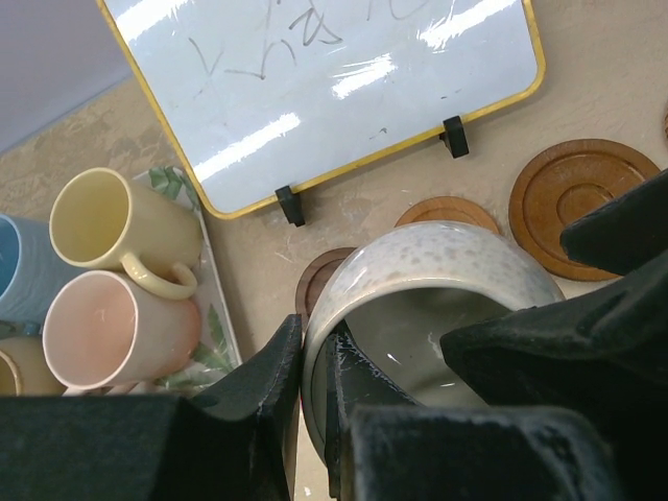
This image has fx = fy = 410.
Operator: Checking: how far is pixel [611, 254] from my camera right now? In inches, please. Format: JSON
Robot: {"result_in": 5}
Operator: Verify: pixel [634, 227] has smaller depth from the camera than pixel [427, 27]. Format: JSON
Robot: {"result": true}
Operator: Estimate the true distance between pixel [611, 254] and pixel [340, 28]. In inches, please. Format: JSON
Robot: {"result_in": 10}
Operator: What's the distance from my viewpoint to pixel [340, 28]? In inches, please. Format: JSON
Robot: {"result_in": 12}
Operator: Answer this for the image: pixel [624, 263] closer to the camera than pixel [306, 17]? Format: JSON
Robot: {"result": true}
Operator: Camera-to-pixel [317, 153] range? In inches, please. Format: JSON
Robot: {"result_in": 13}
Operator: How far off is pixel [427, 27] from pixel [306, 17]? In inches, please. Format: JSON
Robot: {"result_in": 4}
